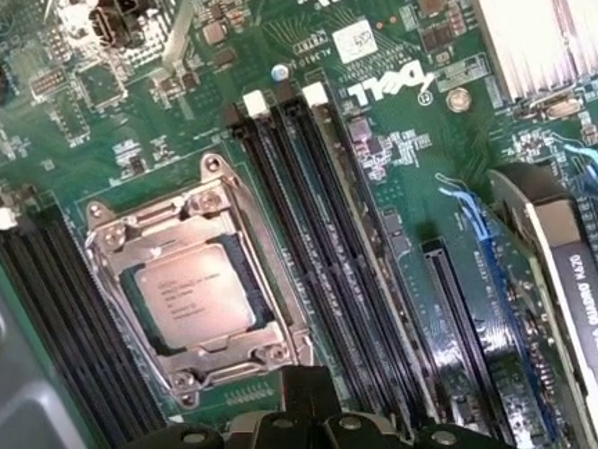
point [420, 90]–the small flat square silver-topped cpu at [193, 294] distance (cm):
11.8
the small flat square silver-topped cpu at [193, 294] distance from viewpoint (cm):
22.2
point [133, 124] camera depth (cm):
21.3
point [420, 90] camera depth (cm):
19.6
point [204, 373] depth estimate (cm):
23.6
point [211, 154] observed depth (cm):
21.1
